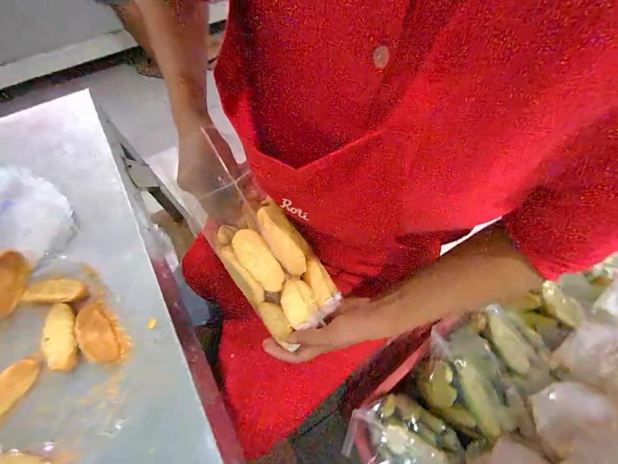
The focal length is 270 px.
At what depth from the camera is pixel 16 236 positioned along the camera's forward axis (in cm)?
42.4

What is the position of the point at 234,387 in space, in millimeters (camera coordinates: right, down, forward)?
(-128, 267, 465)

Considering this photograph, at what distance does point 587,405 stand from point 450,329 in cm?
16.8

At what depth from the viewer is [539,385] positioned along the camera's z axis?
15.66 inches

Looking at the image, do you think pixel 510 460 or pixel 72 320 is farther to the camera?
pixel 72 320

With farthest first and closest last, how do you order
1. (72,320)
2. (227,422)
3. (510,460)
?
(227,422), (72,320), (510,460)

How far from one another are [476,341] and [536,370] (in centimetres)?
8.3

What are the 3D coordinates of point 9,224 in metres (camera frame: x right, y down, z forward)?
(-0.480, -0.012, 0.434)

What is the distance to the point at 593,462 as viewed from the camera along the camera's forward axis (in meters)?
0.284

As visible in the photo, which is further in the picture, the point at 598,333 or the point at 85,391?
the point at 598,333

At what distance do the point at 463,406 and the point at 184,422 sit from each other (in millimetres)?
476

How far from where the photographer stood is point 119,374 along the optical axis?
1.192 ft

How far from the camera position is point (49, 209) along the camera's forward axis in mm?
469

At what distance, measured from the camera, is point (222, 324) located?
1.663 ft

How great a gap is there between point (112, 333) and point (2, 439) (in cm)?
14.8

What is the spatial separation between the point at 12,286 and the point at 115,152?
0.953 feet

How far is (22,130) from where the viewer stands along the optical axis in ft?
2.140

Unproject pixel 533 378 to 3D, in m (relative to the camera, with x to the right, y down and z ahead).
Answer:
(0.340, 0.221, 0.410)

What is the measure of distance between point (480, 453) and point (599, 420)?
0.460 feet

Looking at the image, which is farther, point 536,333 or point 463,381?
point 536,333

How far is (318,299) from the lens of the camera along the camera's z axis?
0.355m

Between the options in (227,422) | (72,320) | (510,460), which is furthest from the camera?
(227,422)

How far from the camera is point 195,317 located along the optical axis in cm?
47.3
